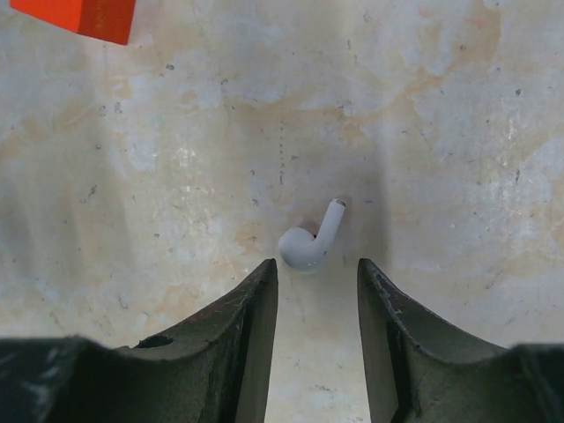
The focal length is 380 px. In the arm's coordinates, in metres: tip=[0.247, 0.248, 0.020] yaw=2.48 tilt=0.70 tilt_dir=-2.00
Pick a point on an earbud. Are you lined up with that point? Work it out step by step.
Earbud: pixel (303, 248)
Spot straight below the gripper: (320, 262)
Error right in the picture ≈ -0.006 m
Error up in the picture ≈ 0.005 m
Picture right, in the arm's axes = (cos(yaw), sin(yaw)) = (cos(2.48), sin(2.48)) = (-0.789, 0.614)
Picture up, in the arm's axes = (-sin(yaw), cos(yaw)) = (-0.614, -0.789)
Move = error right × picture right + error up × picture up = -0.006 × (-0.789, 0.614) + 0.005 × (-0.614, -0.789) = (0.002, -0.008) m
Target = tip + move = (0.247, 0.248) + (0.002, -0.008) = (0.249, 0.240) m
Length of the move = √(0.002² + (-0.008)²) = 0.008 m
Lined up (within 0.02 m)? 0.008 < 0.02, so yes
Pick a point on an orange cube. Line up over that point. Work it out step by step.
Orange cube: pixel (95, 18)
Spot straight below the gripper: (320, 262)
Error right in the picture ≈ -0.072 m
Error up in the picture ≈ 0.088 m
Picture right, in the arm's axes = (cos(yaw), sin(yaw)) = (cos(2.48), sin(2.48)) = (-0.789, 0.614)
Picture up, in the arm's axes = (-sin(yaw), cos(yaw)) = (-0.614, -0.789)
Move = error right × picture right + error up × picture up = -0.072 × (-0.789, 0.614) + 0.088 × (-0.614, -0.789) = (0.003, -0.114) m
Target = tip + move = (0.247, 0.248) + (0.003, -0.114) = (0.250, 0.134) m
Length of the move = √(0.003² + (-0.114)²) = 0.114 m
Lined up already (within 0.02 m)? 0.114 ≥ 0.02, so no
